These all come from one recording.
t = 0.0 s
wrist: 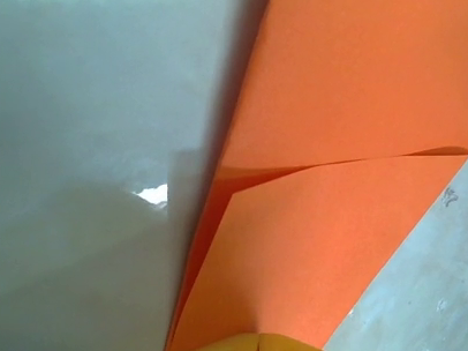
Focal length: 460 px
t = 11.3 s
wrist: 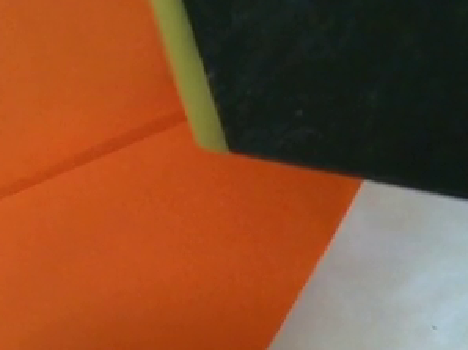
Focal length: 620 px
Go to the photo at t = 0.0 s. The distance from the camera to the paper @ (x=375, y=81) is 9.1 centimeters.
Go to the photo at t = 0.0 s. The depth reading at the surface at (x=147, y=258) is 6.7 centimeters.
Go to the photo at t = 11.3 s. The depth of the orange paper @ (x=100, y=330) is 11.5 centimeters.
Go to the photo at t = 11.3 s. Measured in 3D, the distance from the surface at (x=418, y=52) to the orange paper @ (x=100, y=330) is 8.9 centimeters.
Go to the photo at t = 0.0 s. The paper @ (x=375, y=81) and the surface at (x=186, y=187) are 4.7 centimeters apart.
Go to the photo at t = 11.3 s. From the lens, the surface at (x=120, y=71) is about 12.0 centimeters away.
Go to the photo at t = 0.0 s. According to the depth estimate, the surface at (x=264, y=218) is 8.2 centimeters from the camera.
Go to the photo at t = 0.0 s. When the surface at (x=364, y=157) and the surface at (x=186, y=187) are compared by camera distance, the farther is the surface at (x=364, y=157).
